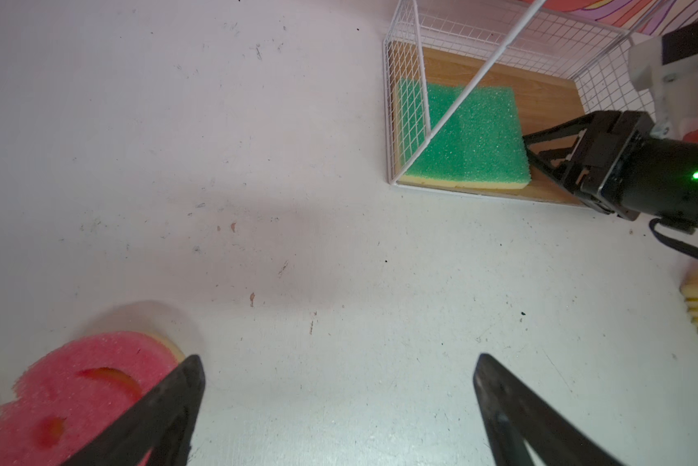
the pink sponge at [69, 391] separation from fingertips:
0.182 m
